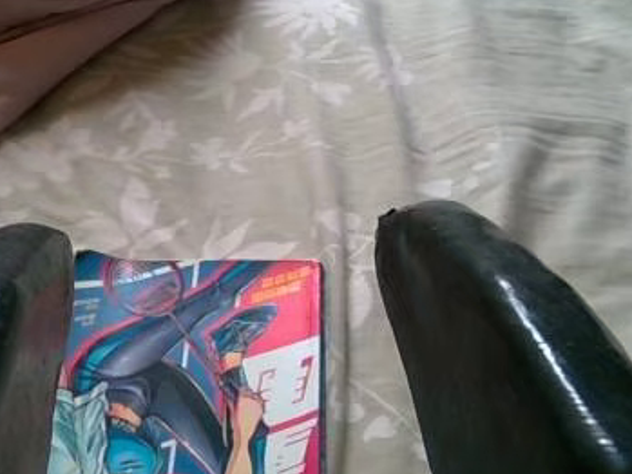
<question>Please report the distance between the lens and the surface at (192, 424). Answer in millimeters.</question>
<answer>367 millimeters.</answer>
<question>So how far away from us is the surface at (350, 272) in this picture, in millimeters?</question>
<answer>448 millimeters.</answer>
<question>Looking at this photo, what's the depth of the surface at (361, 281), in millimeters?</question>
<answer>444 millimeters.</answer>
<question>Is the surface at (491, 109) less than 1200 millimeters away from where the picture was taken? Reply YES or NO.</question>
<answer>YES.</answer>
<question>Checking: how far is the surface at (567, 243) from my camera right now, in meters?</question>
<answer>0.469 meters.</answer>
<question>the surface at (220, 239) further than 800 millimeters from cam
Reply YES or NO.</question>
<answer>NO.</answer>
